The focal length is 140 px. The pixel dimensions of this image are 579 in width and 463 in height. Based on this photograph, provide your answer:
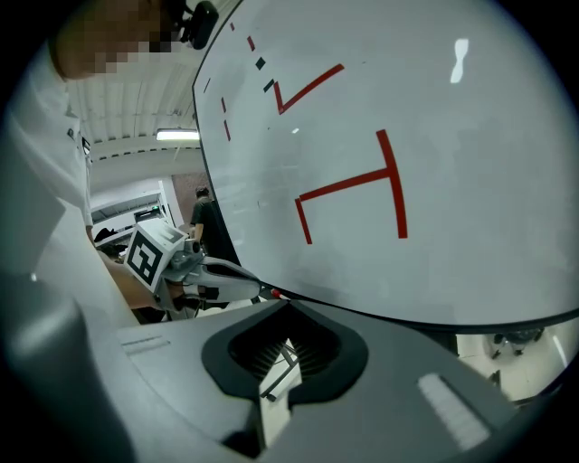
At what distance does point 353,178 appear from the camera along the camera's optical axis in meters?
0.151

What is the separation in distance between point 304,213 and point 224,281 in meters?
0.155

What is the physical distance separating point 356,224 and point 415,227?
7.1 cm

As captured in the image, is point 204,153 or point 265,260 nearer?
point 265,260

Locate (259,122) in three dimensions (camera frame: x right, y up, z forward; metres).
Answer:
(-0.060, 0.204, 0.210)

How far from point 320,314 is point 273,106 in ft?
0.933

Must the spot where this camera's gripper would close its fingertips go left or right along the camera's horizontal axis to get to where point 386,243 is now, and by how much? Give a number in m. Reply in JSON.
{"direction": "right", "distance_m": 0.125}

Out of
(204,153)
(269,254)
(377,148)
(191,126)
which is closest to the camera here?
(377,148)

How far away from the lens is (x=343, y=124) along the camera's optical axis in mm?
132

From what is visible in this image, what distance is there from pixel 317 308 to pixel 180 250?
199 mm

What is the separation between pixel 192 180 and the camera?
303.0cm

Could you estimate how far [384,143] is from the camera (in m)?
0.113

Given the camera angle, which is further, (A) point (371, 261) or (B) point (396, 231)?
(A) point (371, 261)

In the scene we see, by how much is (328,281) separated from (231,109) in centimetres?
43.8

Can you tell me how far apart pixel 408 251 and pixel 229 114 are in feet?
1.452

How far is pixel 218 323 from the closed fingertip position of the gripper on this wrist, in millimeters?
56

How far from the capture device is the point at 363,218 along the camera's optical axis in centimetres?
15.9

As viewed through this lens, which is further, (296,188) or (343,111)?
(296,188)

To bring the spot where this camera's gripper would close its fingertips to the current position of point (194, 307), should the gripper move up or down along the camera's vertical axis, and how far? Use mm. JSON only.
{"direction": "down", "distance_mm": 64}

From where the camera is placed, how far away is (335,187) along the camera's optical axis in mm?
170

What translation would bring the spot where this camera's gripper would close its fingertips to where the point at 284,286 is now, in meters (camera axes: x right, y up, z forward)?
(-0.011, -0.088, 0.234)

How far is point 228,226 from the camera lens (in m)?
0.458

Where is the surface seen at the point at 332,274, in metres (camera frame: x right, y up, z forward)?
(0.070, -0.073, 0.223)

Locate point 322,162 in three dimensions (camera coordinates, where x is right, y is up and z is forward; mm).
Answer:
(41, 93, 168)

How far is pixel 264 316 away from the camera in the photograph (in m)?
0.078

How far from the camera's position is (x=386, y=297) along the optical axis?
0.167 meters

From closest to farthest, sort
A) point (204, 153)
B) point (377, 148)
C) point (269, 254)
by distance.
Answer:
point (377, 148) → point (269, 254) → point (204, 153)
